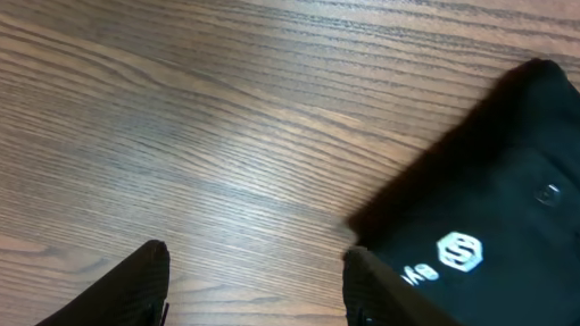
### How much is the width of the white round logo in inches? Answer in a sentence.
The width of the white round logo is 1.3 inches.

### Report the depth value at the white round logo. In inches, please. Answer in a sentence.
The distance from the camera to the white round logo is 9.2 inches.

